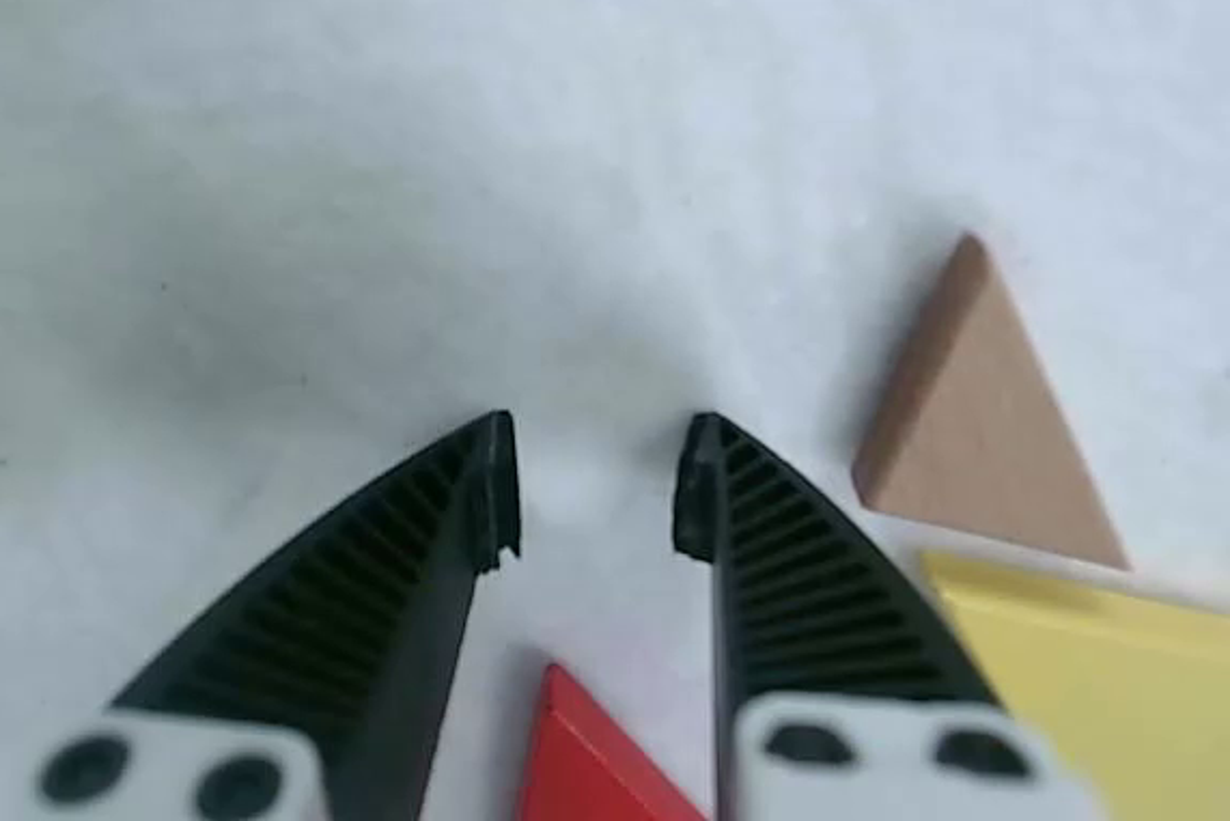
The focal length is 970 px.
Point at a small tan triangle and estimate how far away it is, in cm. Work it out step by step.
Location: (968, 449)
Edges: (858, 485), (1053, 398)
Apparent span = sqrt((1053 - 858)^2 + (485 - 398)^2) = 214 px
Actual span: about 2.4 cm
Depth = focal length * actual span / apparent span = 970 * 2.4 / 214 = 10.9 cm
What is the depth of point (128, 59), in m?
0.105
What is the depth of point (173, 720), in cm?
7.8
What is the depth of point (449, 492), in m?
0.108
